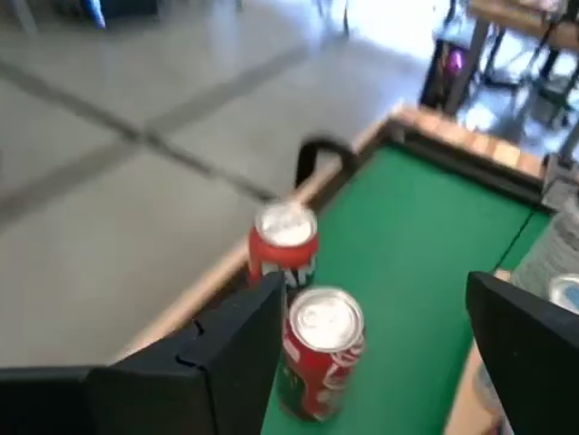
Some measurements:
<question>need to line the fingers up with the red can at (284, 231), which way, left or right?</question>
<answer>Left</answer>
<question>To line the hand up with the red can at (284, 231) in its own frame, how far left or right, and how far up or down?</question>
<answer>6.1 cm to the left and 7.2 cm down</answer>
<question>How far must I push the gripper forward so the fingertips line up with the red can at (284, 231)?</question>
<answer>22.8 cm</answer>
